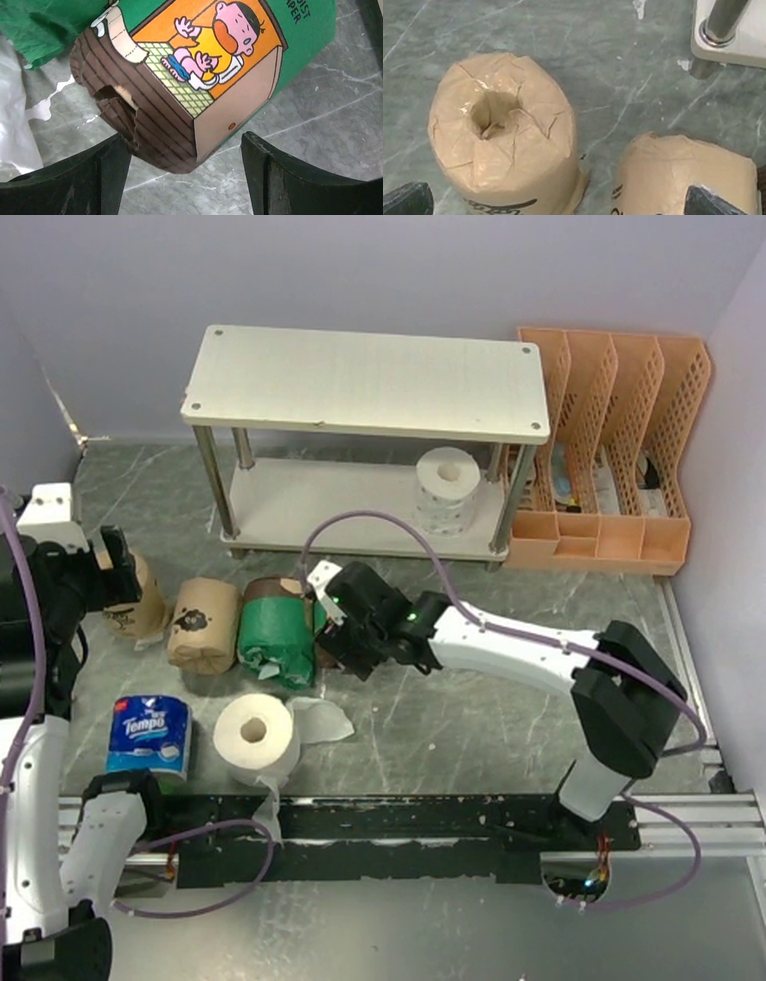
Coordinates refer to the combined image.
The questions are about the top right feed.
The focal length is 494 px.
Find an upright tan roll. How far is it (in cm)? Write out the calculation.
Pixel: (504, 140)
Edge pixels: (435, 157), (574, 131)
Span in the image = √((574 − 435)² + (157 − 131)²) = 141 px
True span ≈ 9.4 cm
Distance from the camera = focal length × true span ÷ span in the image = 494 × 9.4 ÷ 141 = 32.9 cm
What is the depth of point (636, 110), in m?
0.460
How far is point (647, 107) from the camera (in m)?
0.462
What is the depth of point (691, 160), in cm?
34.0
